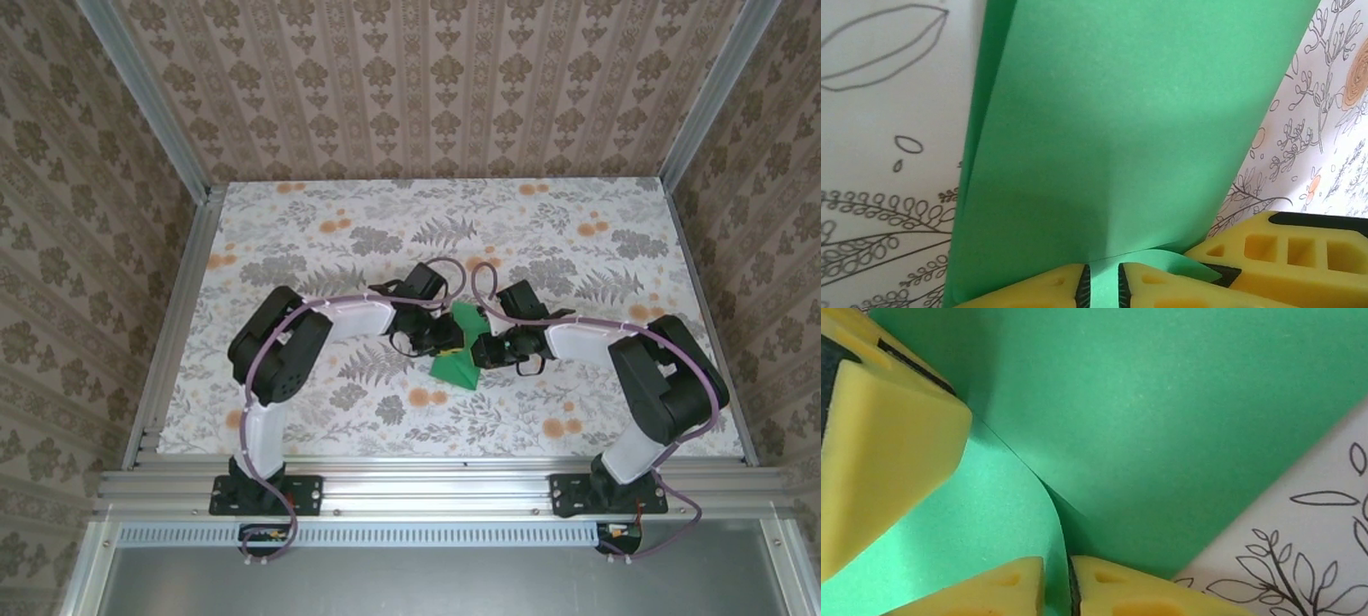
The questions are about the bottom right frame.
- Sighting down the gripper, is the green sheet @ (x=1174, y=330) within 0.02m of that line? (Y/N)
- N
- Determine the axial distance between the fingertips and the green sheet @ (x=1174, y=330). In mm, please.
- Around 8mm
